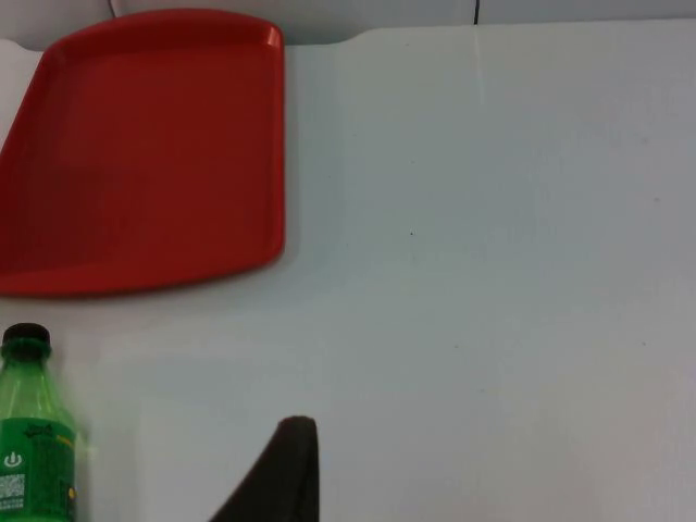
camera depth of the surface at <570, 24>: 27.9in
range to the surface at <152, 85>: 26.8in
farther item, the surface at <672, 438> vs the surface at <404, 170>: the surface at <404, 170>
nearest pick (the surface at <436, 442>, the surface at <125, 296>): the surface at <436, 442>
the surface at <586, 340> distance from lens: 17.9in
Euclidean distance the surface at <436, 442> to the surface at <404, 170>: 10.1in
